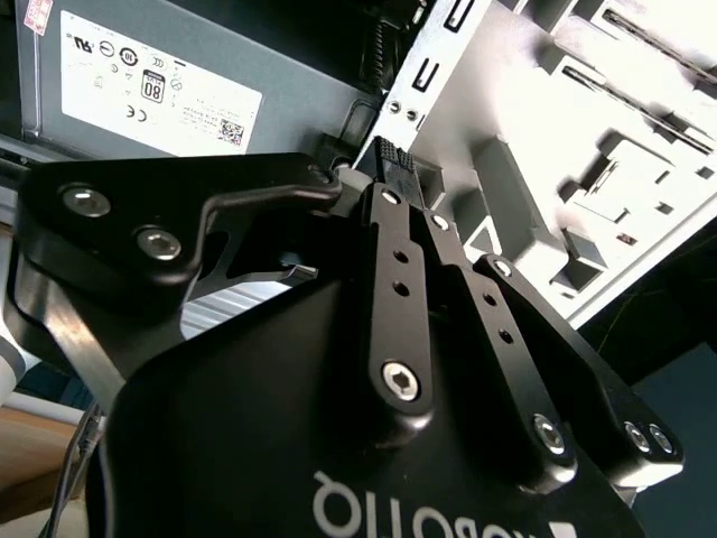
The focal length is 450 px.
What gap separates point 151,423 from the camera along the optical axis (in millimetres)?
56

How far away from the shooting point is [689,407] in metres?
1.581

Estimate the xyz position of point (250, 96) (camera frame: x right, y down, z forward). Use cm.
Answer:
(-4.3, -7.0, 18.1)

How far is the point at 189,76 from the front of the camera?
176 millimetres

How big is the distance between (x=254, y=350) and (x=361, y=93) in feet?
0.449

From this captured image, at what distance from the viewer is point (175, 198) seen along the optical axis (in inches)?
3.35

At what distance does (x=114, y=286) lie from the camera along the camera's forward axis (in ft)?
0.229

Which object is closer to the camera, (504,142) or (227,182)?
(227,182)

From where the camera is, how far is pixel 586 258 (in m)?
0.372

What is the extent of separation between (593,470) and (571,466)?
1.8 cm

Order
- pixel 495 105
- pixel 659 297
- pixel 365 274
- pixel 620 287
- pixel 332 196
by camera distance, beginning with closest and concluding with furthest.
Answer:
1. pixel 365 274
2. pixel 332 196
3. pixel 495 105
4. pixel 620 287
5. pixel 659 297

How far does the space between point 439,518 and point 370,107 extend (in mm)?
155

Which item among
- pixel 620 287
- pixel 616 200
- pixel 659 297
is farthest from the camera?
pixel 659 297

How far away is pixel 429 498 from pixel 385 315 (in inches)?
1.19

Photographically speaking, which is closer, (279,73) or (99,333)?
(99,333)

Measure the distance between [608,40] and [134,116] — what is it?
0.299 meters

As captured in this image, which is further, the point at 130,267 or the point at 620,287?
the point at 620,287

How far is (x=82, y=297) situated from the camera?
0.239 ft

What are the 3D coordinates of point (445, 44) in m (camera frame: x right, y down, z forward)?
(0.031, -0.076, 0.151)

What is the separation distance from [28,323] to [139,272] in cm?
3.6

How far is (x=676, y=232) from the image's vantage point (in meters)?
0.404

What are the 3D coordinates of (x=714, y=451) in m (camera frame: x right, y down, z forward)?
(1.186, 0.608, 1.454)

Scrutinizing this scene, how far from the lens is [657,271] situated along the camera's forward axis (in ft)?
4.684
